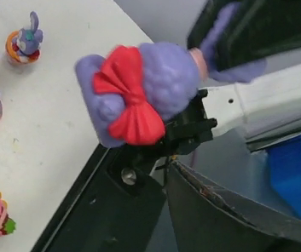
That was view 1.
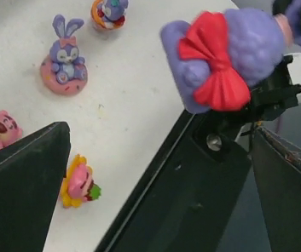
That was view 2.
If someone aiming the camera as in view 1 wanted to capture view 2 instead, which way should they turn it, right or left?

Left.

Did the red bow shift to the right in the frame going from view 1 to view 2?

Yes.

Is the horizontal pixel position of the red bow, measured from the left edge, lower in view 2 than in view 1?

No.

